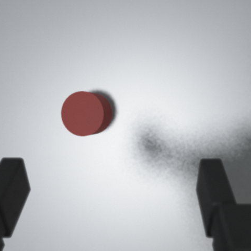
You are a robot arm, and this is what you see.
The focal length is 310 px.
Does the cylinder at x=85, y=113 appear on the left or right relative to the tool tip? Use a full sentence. Measured against the claw, the cylinder at x=85, y=113 lies left.
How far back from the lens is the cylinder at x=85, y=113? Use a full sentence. The cylinder at x=85, y=113 lies at roughly 226 mm from the camera.
